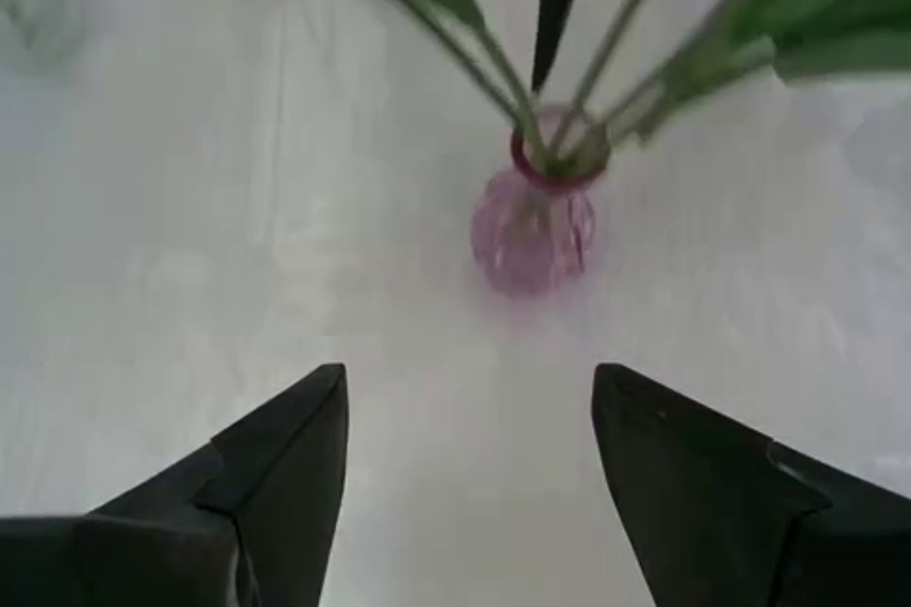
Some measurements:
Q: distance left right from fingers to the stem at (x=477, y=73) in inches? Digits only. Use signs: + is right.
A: 1.0
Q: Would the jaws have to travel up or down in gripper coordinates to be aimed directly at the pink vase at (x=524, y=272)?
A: down
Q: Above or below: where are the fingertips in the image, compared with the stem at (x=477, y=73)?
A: below
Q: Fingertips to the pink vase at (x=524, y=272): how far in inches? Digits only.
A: 8.9
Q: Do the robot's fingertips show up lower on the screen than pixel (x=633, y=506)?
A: no
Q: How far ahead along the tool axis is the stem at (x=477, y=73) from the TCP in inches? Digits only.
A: 11.6
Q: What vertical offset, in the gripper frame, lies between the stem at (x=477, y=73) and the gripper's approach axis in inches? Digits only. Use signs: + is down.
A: -2.0
